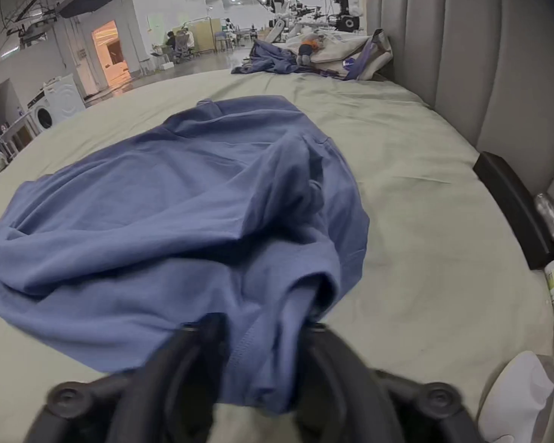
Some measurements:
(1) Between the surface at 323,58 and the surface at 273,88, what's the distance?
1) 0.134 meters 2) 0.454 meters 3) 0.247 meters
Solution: 3
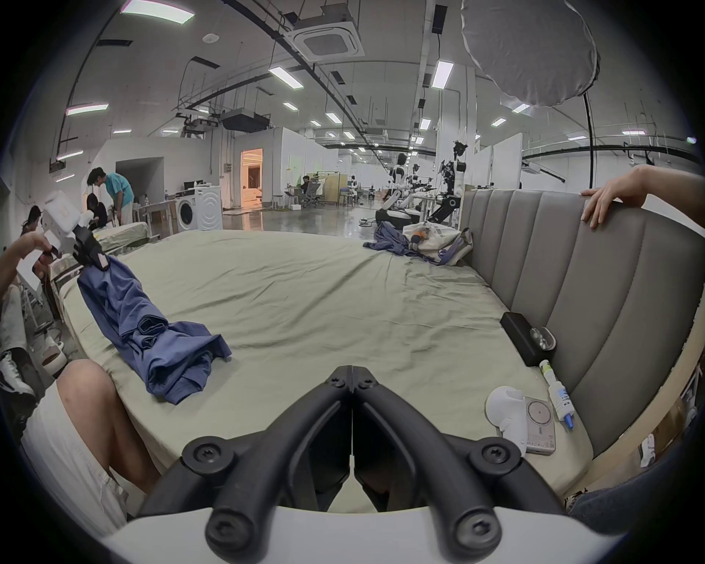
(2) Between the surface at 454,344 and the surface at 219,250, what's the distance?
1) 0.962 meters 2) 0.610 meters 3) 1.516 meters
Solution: 1
